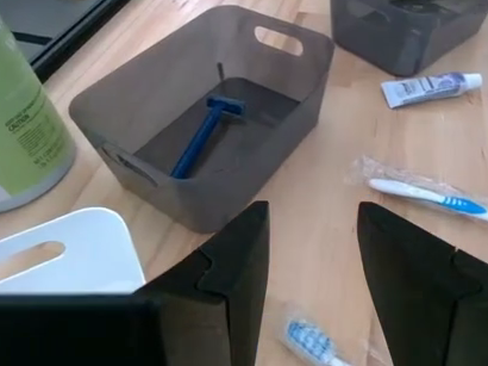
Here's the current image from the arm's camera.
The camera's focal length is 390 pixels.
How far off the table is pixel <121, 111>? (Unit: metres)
approximately 0.048 metres
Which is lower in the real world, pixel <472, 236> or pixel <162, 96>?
pixel <472, 236>
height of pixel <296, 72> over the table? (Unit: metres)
approximately 0.034 metres
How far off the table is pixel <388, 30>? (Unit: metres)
approximately 0.051 metres
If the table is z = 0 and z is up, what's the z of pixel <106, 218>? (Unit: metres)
approximately 0.079 metres
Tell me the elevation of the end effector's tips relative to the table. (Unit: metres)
approximately 0.175 metres
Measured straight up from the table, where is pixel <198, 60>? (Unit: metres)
approximately 0.042 metres
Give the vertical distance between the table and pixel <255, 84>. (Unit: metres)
approximately 0.000 metres
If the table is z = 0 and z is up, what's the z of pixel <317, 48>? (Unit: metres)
approximately 0.069 metres
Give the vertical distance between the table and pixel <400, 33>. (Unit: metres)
approximately 0.054 metres
